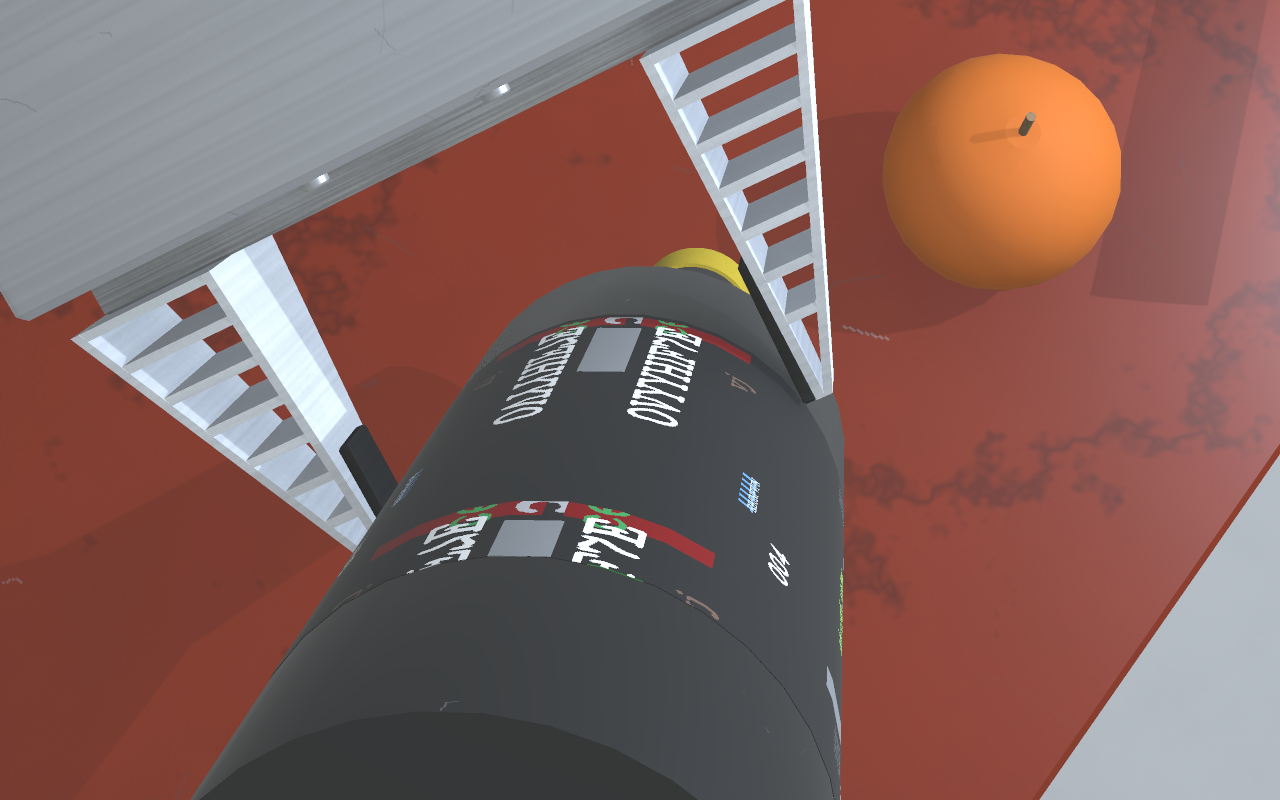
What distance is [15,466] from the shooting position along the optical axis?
0.53m

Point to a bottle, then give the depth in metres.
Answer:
[585, 576], 0.219 metres

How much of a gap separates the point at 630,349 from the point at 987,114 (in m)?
0.22

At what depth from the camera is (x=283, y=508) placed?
52.9 cm

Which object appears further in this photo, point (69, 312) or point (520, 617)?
point (69, 312)

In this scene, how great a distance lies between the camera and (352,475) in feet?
1.10

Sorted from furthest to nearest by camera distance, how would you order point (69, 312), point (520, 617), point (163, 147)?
point (69, 312) > point (163, 147) > point (520, 617)

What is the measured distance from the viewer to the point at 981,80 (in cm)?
50.2

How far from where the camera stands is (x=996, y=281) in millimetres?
513

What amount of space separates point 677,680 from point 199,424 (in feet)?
0.50

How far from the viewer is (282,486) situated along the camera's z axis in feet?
1.10

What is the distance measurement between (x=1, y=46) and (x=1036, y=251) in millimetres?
288

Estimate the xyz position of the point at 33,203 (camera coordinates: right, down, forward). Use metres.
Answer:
(-0.100, -0.032, 0.311)

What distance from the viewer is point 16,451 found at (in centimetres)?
53.2

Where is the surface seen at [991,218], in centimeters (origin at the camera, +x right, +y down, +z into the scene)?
(9.2, -4.8, 49.6)

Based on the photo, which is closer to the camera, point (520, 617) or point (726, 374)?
point (520, 617)

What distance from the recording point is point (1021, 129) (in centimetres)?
49.1

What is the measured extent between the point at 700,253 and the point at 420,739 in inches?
11.64
